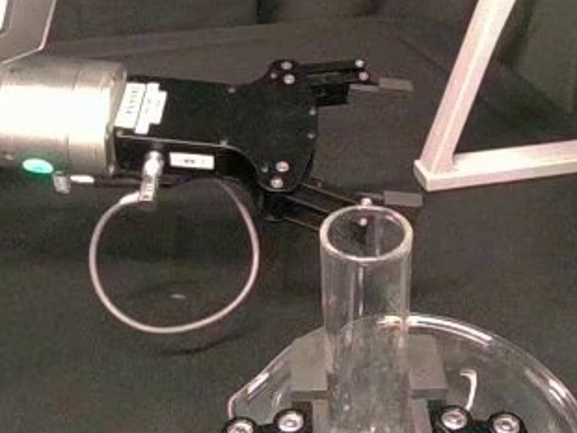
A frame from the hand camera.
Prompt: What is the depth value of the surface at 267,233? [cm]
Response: 47.1 centimeters.

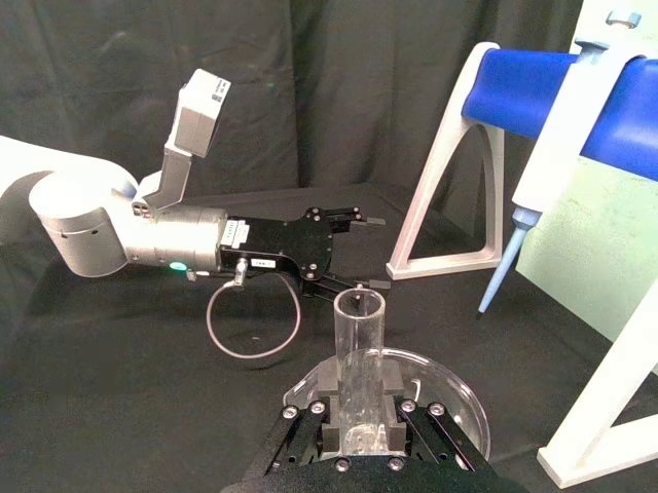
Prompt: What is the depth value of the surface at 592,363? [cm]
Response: 39.9 centimeters.

